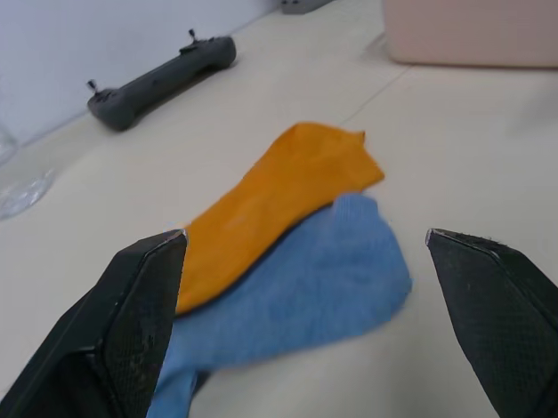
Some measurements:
[request] Looking at this photo, would you say the mustard-yellow sock at (269, 202) is nearer to the camera than the light blue sock at (312, 291)?
[reply] Nope
[request] Looking at this photo, would you say the spot at (117, 261) is nearer to the camera than the spot at (185, 401)?
[reply] Yep
[request] Looking at this photo, would you say the spot at (130, 318) is nearer to the camera than the spot at (47, 202)?
[reply] Yep
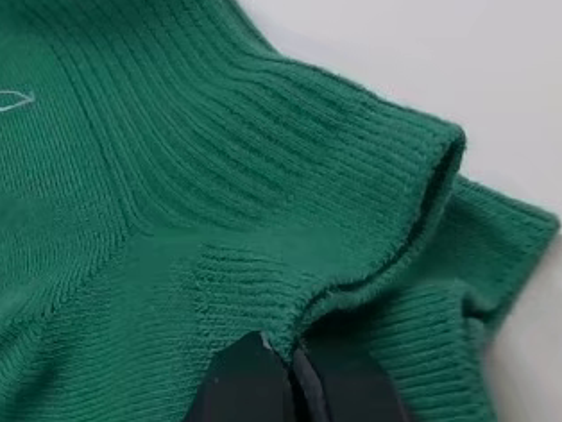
[request] Looking at this photo, would you say the cuff at (403, 211) is nearer to the camera than the spot at (306, 383)?
[reply] Nope
[request] Looking at this photo, would you say the spot at (13, 136) is nearer to the camera than the spot at (299, 126)?
[reply] Nope
[request] Looking at this photo, would you say the spot at (278, 22) is nearer to the camera than the spot at (408, 172)?
[reply] Nope
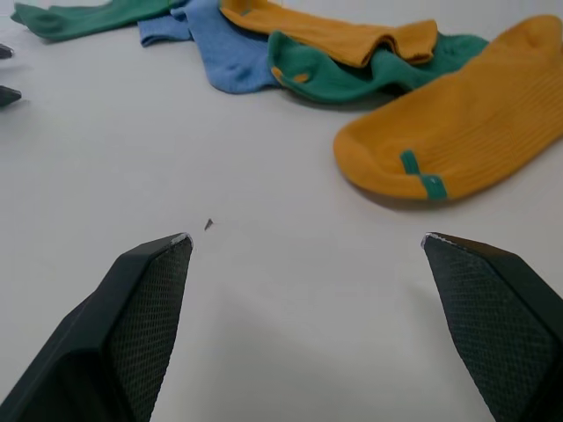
[request] Looking at this photo, would you say the yellow sock at (457, 133) is nearer to the camera than the spot at (448, 221)?
[reply] Nope
[request] Looking at this photo, would you say the spot at (517, 113) is nearer to the camera than the spot at (126, 277)?
[reply] Nope
[request] Looking at this photo, would you say the spot at (383, 212) is nearer to the camera than the spot at (33, 37)?
[reply] Yep
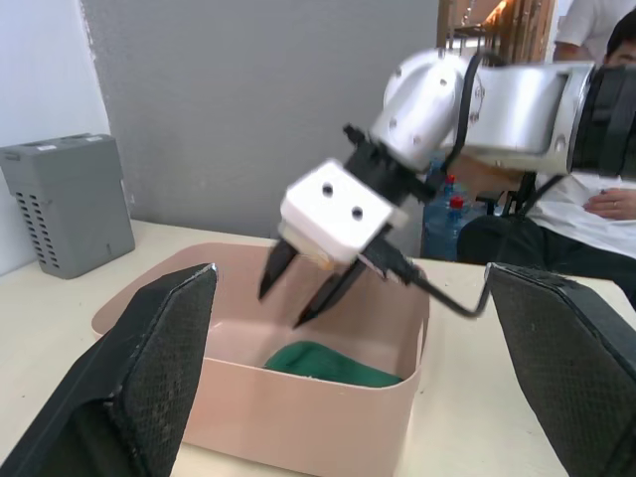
[request] Looking at this photo, would you say the green socks at (333, 359) is nearer to the camera than the spot at (98, 289)?
[reply] Yep
[request] Looking at this photo, would you say the spot at (336, 375) is nearer to the camera than the spot at (471, 224)?
[reply] Yep
[request] Looking at this photo, would you say the spot at (256, 324) is nearer to the camera than the spot at (236, 120)?
[reply] Yep
